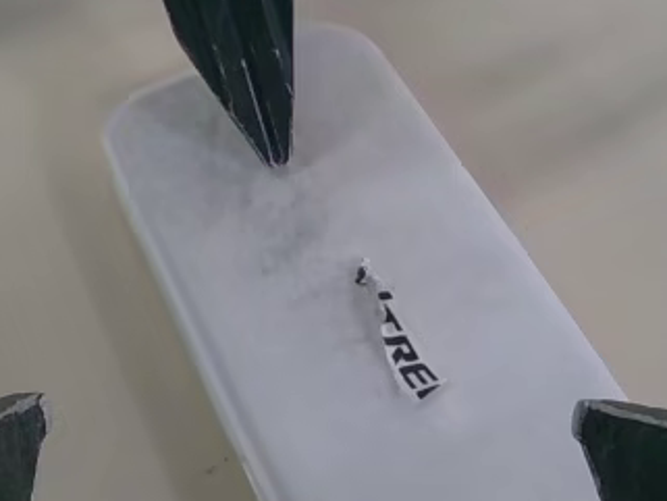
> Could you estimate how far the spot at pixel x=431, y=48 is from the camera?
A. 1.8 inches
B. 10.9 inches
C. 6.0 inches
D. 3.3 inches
B
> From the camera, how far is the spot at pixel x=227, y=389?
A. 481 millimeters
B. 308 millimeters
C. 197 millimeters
C
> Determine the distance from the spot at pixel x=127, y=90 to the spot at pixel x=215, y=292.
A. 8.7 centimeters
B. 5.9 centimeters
A
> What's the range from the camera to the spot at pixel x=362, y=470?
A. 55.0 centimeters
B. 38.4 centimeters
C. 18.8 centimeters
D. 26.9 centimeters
C
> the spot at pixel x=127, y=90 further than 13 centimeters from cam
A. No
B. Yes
B
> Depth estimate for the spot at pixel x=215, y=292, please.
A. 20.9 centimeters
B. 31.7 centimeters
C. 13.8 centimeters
A
